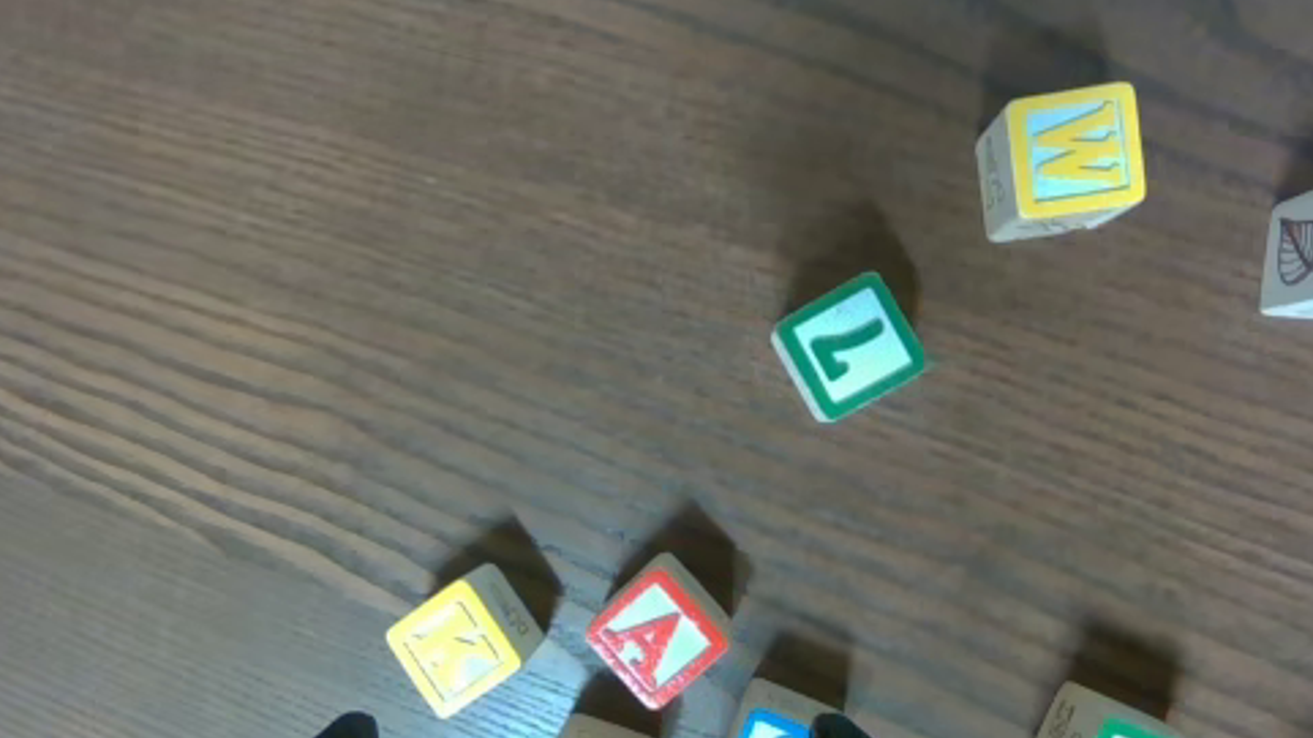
Q: How wide is the block where the fingers would close on it?
[A] 5.2 cm
[B] 3.4 cm
[C] 7.9 cm
A: B
